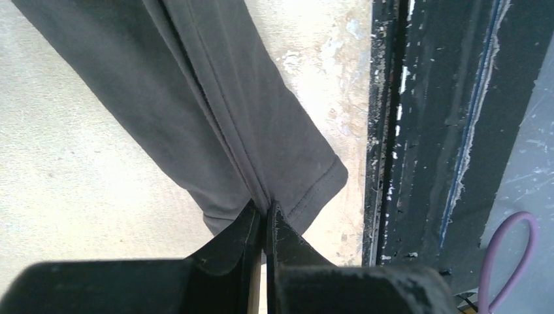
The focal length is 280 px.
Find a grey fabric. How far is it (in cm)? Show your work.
Location: (168, 57)
Edge pixels: (133, 138), (256, 31)
Size in pixels = sqrt((256 - 133)^2 + (138 - 31)^2) = 163 px
Physical size: about 9.3 cm
Distance from the camera = focal length * physical size / size in pixels = 280 * 9.3 / 163 = 16.0 cm
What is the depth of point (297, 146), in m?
0.19
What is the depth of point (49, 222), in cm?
17.7
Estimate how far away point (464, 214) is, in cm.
26.0
